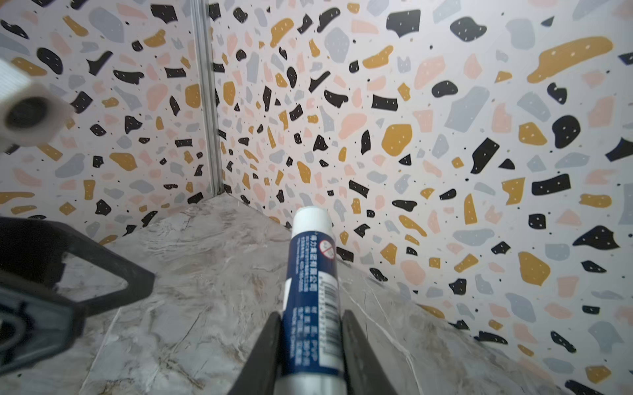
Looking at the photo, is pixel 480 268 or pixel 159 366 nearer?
pixel 159 366

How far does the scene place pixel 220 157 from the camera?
79.3 cm

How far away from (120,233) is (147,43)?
48.4 centimetres

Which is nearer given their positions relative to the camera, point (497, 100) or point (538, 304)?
point (497, 100)

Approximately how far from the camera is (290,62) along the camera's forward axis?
0.527 metres

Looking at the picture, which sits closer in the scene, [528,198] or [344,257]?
[528,198]

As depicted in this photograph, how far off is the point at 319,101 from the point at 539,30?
0.365 metres

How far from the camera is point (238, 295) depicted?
0.481 metres

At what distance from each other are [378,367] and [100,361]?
0.503 m

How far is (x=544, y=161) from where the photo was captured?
0.342 m

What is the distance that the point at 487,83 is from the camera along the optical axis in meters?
0.350

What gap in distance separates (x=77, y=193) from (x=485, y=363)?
0.957 meters

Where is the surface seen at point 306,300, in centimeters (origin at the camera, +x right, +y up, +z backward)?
(-0.2, -3.9, -8.7)

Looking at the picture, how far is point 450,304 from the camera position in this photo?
499 millimetres

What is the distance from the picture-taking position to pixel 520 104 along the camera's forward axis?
0.337 meters

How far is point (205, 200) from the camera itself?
758mm

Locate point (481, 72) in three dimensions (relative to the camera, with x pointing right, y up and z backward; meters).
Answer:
(0.269, 0.183, -0.351)

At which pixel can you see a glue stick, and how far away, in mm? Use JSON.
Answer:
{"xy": [311, 260], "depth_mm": 101}
